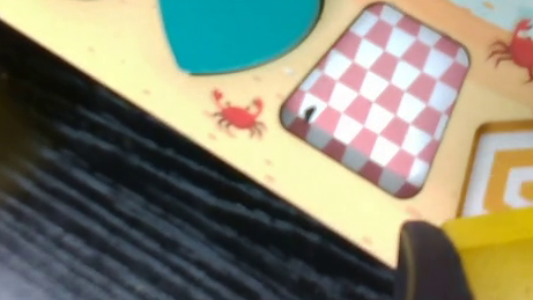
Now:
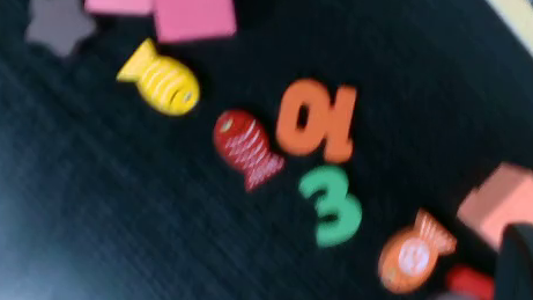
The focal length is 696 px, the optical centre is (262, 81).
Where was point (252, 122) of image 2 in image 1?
out of view
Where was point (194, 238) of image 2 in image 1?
out of view
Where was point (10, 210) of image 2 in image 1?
out of view
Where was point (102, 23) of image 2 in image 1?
out of view
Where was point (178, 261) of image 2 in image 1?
out of view
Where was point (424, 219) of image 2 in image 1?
out of view
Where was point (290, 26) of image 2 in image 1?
out of view
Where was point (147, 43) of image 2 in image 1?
out of view
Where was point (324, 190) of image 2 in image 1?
out of view
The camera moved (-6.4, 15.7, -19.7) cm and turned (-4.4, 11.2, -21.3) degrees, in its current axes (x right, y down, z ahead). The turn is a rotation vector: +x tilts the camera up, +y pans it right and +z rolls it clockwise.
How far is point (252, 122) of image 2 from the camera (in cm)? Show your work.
Match in image 1: out of view, so can't triangulate
Depth ~ 36.2 cm
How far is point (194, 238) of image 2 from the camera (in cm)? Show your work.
Match in image 1: out of view, so can't triangulate
Depth ~ 37.0 cm
